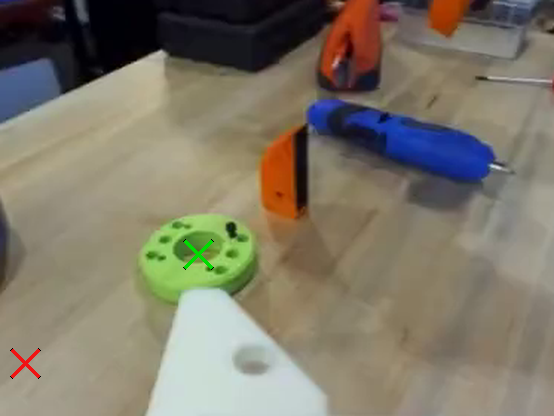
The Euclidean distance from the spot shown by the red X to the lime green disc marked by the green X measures 14 cm.
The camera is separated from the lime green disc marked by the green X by 44 cm.
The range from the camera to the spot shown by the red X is 37 cm.
